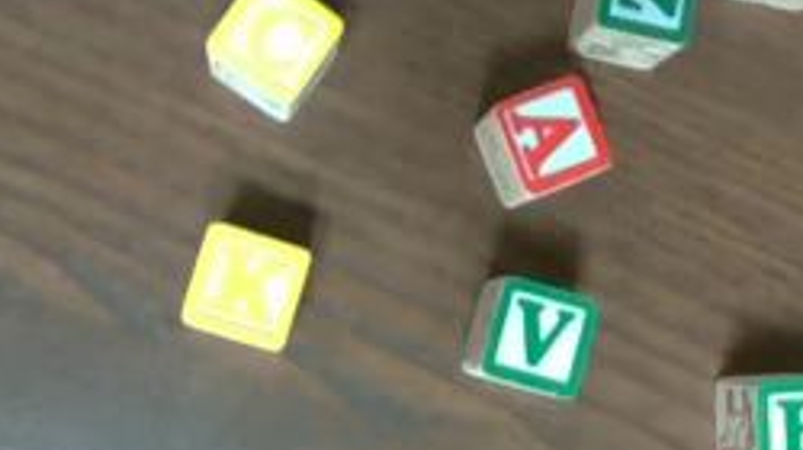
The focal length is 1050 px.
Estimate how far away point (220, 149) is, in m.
0.33
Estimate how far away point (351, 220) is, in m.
0.33
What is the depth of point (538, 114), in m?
0.31
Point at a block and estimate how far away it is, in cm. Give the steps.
Position in the image: (277, 33)
Edges: (230, 12), (318, 77)
Size in pixels = √((318 - 230)² + (77 - 12)²) = 109 px
Real size ≈ 3.1 cm
Distance = focal length × real size / size in pixels = 1050 × 3.1 / 109 = 29.9 cm
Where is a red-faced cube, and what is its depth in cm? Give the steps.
Position in the image: (541, 139)
Edges: (487, 163), (598, 118)
Size in pixels = √((598 - 487)² + (163 - 118)²) = 120 px
Real size ≈ 3.5 cm
Distance = focal length × real size / size in pixels = 1050 × 3.5 / 120 = 30.6 cm
